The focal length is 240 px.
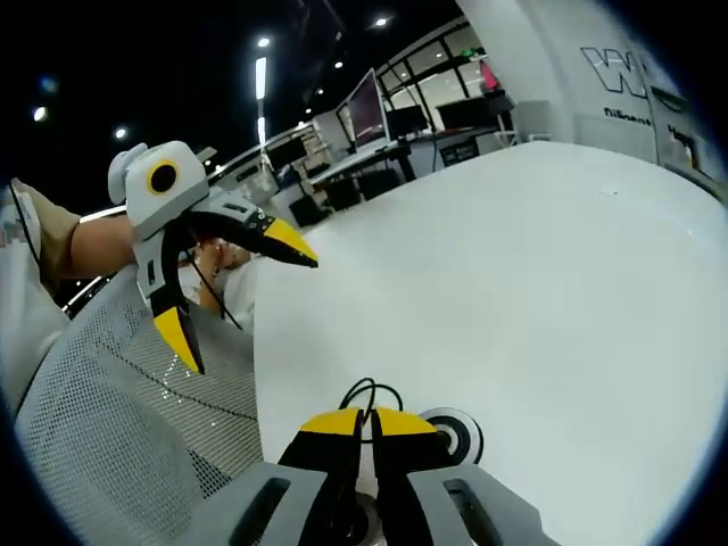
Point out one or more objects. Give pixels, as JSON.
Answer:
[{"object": "rings", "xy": [457, 436]}]

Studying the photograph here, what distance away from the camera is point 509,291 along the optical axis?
18.4cm

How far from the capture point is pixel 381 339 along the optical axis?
198 millimetres

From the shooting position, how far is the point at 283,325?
267 millimetres

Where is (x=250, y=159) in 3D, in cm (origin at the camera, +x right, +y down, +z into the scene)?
(-224.4, -245.0, 378.3)

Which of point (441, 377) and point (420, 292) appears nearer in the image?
point (441, 377)

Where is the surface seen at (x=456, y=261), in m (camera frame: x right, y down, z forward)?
(0.097, -0.028, 0.247)

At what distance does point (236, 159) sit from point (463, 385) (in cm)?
506.4

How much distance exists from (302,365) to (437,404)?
0.410 ft

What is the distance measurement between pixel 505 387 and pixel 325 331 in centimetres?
16.9

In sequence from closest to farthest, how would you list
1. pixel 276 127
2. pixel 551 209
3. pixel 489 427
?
pixel 489 427
pixel 551 209
pixel 276 127

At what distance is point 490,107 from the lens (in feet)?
4.73

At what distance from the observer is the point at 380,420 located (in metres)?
0.09

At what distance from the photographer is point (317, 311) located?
26.5cm

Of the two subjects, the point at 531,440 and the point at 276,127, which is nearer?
the point at 531,440

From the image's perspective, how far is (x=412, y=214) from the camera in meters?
0.40

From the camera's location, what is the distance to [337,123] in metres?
3.90

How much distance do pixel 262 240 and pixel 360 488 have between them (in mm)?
180
